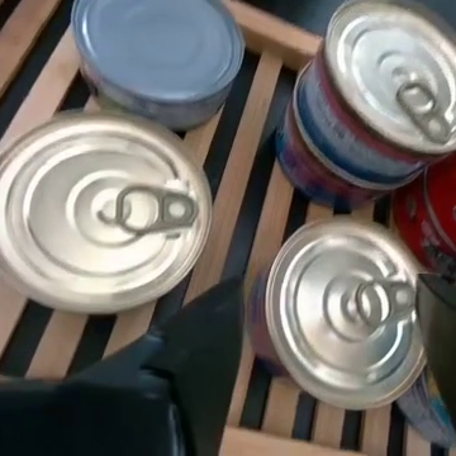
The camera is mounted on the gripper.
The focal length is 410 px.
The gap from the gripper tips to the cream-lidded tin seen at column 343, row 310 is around 3.5 inches.
